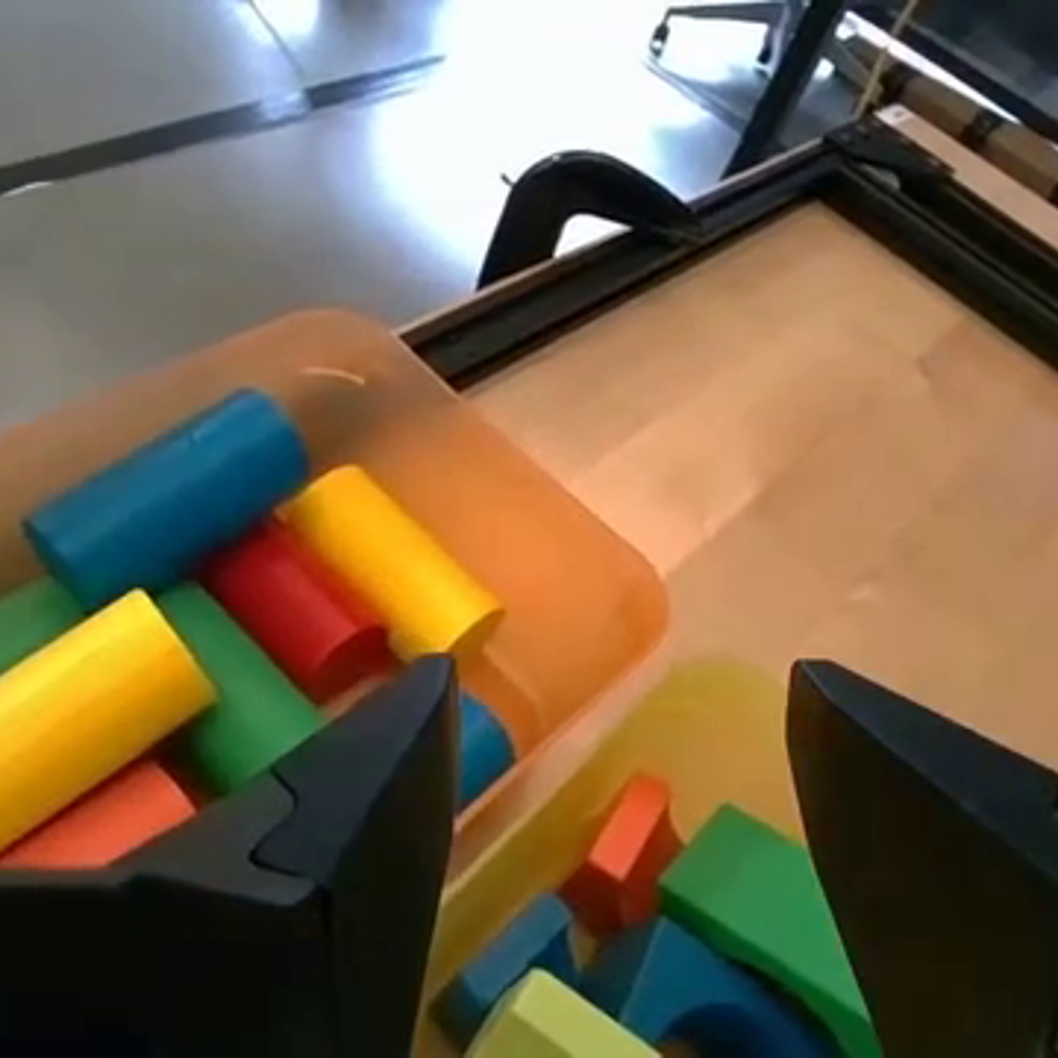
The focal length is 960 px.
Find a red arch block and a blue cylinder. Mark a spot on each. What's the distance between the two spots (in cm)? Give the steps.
Red arch block: at (606, 891), depth ≈ 21.7 cm
Blue cylinder: at (124, 533), depth ≈ 21.0 cm
Offset in the image plane ≈ 13.5 cm
Depth offset = 21.7 − 21.0 = 0.7 cm
Total distance = √(offset in the image plane² + depth offset²) = √(13.5² + 0.7²) = 13.5 cm
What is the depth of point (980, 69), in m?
2.601
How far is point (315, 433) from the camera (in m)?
0.269
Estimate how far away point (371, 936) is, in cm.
7.2
